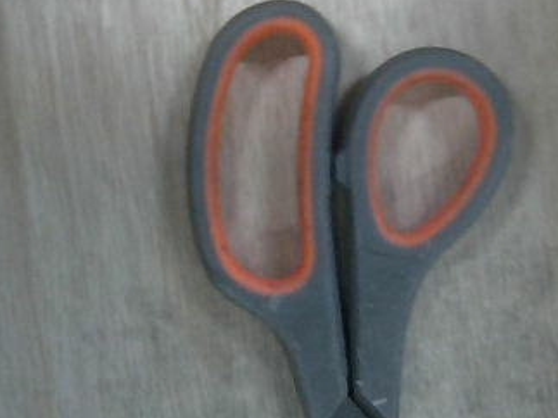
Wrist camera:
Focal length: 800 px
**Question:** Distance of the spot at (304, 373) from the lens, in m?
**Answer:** Approx. 0.194 m

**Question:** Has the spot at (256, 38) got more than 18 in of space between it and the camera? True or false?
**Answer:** False

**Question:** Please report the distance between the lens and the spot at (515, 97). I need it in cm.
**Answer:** Approx. 20.0 cm

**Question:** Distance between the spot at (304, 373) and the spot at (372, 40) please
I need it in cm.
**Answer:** Approx. 8.3 cm

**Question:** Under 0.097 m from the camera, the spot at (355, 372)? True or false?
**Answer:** False

